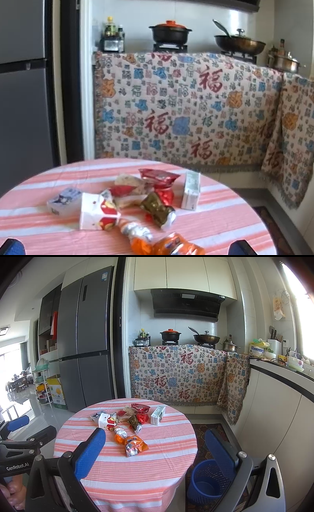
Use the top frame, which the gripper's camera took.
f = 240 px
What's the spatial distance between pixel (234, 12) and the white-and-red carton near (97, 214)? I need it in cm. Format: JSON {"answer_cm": 178.4}
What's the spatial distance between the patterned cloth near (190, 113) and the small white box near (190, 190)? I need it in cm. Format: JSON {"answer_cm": 67.0}
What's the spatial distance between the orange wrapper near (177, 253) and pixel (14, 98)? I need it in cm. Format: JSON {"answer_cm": 106.1}
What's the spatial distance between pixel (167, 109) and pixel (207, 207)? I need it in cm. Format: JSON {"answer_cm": 66.3}
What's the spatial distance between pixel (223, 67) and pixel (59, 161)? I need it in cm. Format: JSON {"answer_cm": 95.7}
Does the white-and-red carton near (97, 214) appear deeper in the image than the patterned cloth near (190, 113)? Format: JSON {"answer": false}
